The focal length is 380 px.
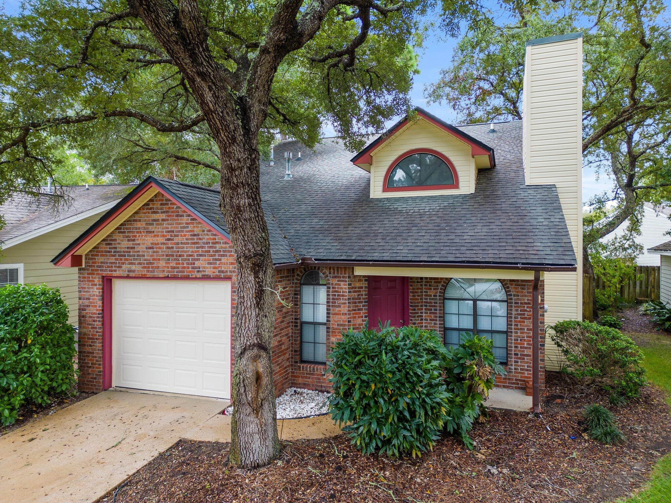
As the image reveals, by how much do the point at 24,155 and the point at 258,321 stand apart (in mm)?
5903

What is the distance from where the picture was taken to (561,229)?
282 inches

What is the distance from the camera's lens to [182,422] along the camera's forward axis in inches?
244

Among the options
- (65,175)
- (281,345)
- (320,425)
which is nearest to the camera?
(320,425)

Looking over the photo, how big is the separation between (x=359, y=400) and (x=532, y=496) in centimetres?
215

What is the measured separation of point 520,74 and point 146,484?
1840cm

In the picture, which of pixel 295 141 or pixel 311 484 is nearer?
pixel 311 484

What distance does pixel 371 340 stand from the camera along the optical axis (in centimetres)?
516

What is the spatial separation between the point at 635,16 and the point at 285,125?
37.9ft

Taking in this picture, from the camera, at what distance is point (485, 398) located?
19.0 feet

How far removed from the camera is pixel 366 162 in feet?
31.3

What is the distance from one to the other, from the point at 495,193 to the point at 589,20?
12617mm

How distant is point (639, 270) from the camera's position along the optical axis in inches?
722

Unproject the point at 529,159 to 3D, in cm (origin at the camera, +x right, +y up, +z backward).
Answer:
(454, 214, -891)

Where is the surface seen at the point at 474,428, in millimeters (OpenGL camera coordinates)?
(2106, -2675, -5746)

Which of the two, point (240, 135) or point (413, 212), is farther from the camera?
point (413, 212)

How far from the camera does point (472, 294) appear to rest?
26.1 ft

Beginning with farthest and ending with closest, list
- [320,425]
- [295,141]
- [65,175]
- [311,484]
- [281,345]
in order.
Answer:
[65,175], [295,141], [281,345], [320,425], [311,484]

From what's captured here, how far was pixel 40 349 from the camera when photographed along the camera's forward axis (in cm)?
653

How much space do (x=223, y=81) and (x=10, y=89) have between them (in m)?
4.72

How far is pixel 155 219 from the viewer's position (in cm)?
739

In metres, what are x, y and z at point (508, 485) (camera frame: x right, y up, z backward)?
(2.01, -2.72, -4.41)
